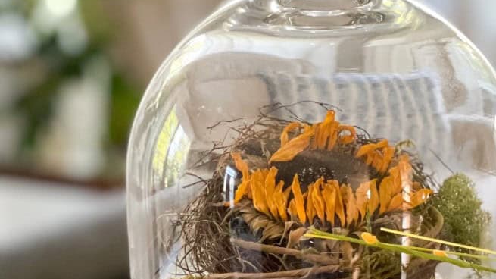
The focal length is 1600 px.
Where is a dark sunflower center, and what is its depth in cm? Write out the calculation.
Location: (325, 168)
Edge pixels: (277, 167), (375, 171)
Size in pixels = √((375 - 277)² + (171 - 167)²) = 98 px
Physical size ≈ 4.6 cm
Distance from the camera = focal length × physical size / size in pixels = 1600 × 4.6 / 98 = 75.1 cm
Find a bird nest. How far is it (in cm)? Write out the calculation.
Location: (300, 202)
Edge pixels: (179, 229), (441, 217)
Size in pixels = √((441 - 179)² + (229 - 217)²) = 262 px
Physical size ≈ 12.4 cm
Distance from the camera = focal length × physical size / size in pixels = 1600 × 12.4 / 262 = 75.7 cm
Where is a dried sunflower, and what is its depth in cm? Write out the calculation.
Location: (325, 185)
Edge pixels: (241, 177), (432, 191)
Size in pixels = √((432 - 241)² + (191 - 177)²) = 192 px
Physical size ≈ 9.0 cm
Distance from the camera = focal length × physical size / size in pixels = 1600 × 9.0 / 192 = 75.0 cm
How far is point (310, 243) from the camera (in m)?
0.74
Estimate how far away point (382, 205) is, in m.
0.75
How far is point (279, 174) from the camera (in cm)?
74.9
